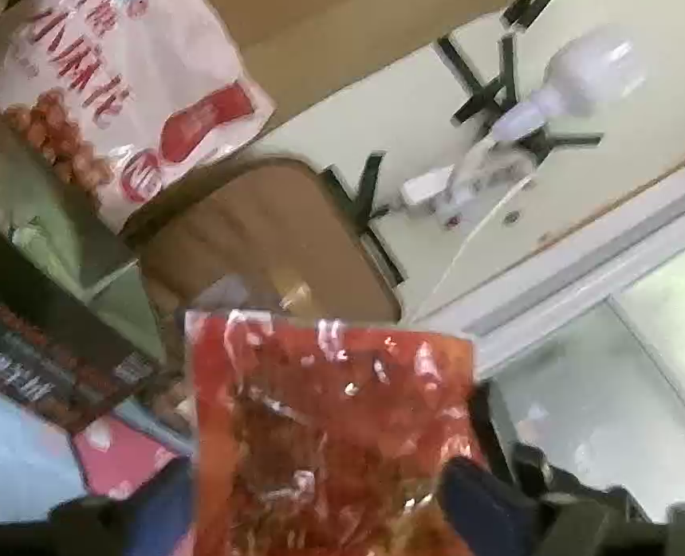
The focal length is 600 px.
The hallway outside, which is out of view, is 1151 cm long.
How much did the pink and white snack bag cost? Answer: Can't tell from a photo.
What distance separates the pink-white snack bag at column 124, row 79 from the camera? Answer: 14.7 inches
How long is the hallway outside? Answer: The hallway outside is 1151 cm long.
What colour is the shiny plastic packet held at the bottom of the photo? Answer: The shiny packet is red.
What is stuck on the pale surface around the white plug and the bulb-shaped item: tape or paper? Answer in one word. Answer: Tape
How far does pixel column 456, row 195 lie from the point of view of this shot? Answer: 23.2 inches
